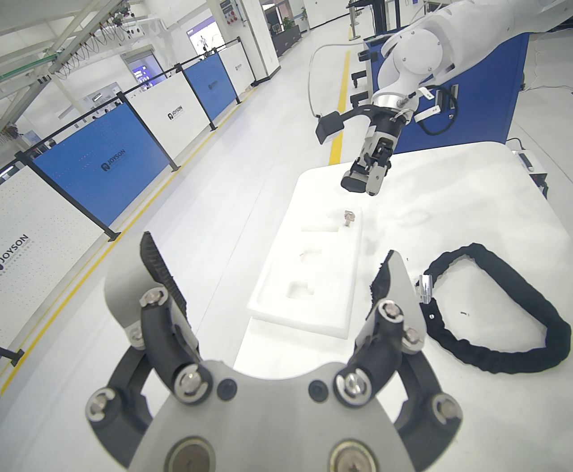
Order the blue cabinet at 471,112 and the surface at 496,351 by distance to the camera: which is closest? That's the surface at 496,351.
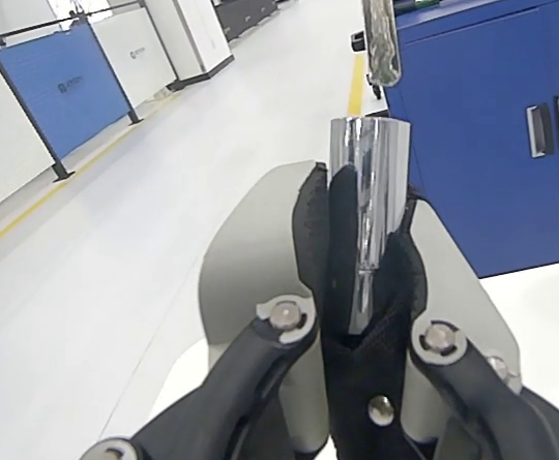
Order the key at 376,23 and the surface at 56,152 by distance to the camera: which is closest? That's the key at 376,23.
